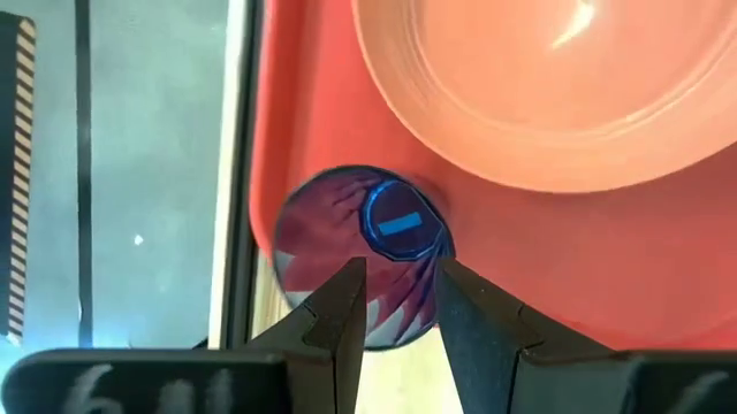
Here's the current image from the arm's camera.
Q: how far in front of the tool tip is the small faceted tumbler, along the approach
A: 0.086 m
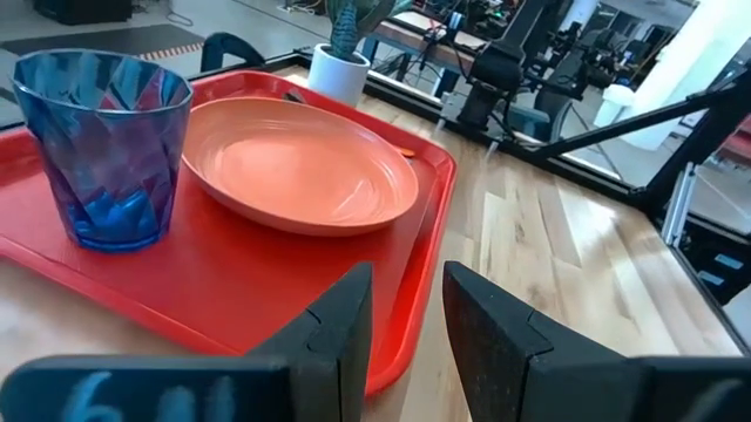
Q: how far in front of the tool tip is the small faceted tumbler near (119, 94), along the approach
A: 0.173 m
